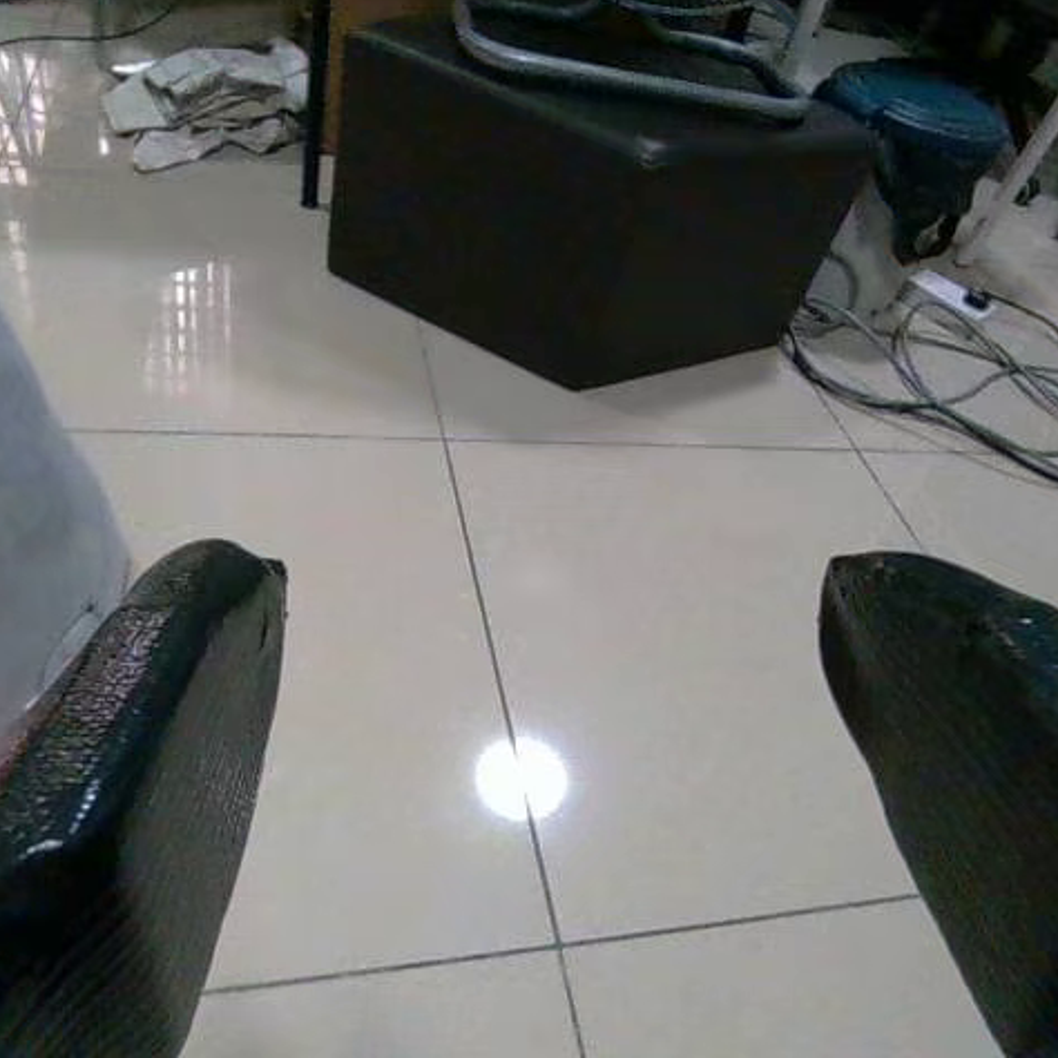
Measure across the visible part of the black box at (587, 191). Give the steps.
Real size ≈ 31.5 cm
Edges: (545, 379), (611, 89)
Apparent size = √((611 − 545)² + (379 − 89)²) = 297 px
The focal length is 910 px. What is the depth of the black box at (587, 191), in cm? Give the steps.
Depth = focal length × real size ÷ apparent size = 910 × 31.5 ÷ 297 = 96.5 cm
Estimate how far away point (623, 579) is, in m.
0.888
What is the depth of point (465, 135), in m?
0.939
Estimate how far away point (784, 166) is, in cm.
97.1
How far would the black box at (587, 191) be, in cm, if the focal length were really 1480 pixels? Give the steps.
Depth = focal length × real size ÷ apparent size = 1480 × 31.5 ÷ 297 = 157.0 cm
